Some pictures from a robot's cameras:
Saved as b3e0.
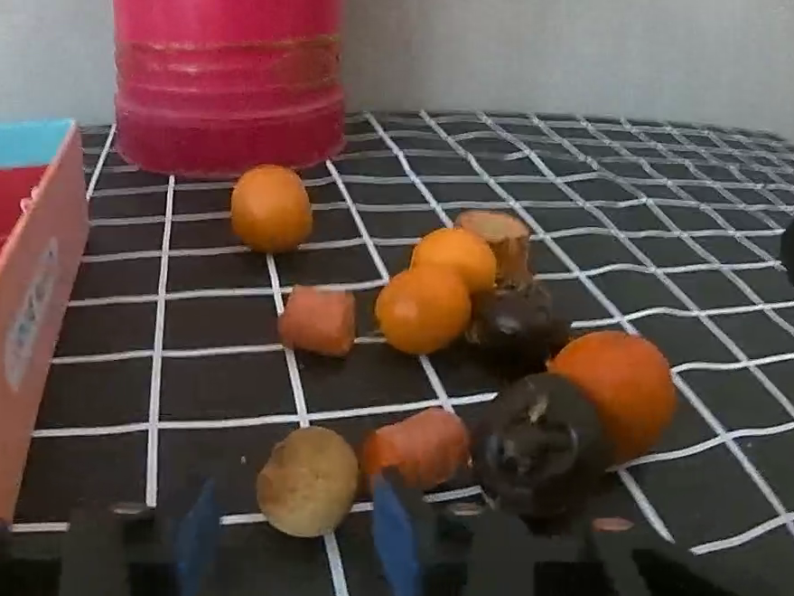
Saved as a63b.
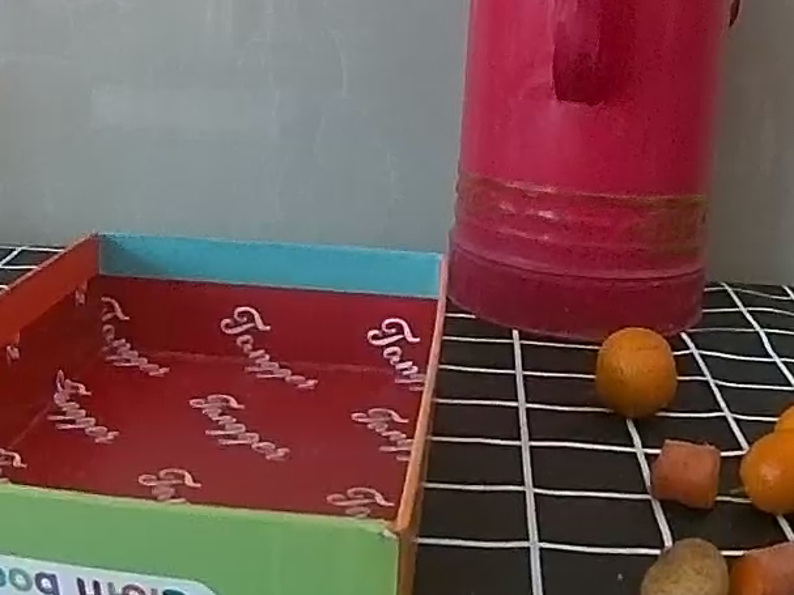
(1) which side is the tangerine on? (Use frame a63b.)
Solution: right
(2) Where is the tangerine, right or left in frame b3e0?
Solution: left
